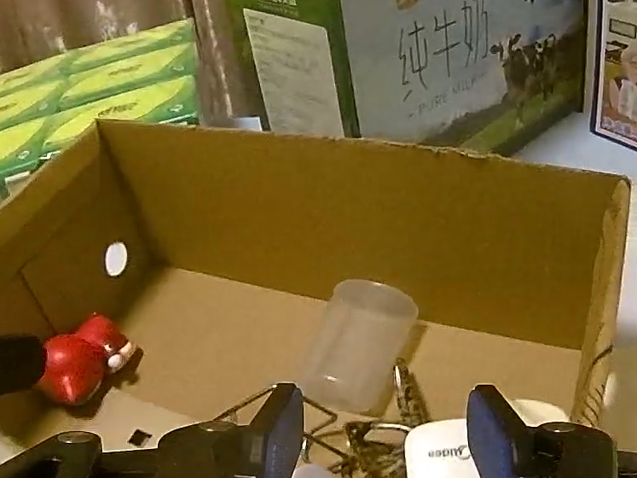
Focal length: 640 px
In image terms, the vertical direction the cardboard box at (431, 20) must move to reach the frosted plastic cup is down.
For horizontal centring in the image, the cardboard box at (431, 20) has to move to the left.
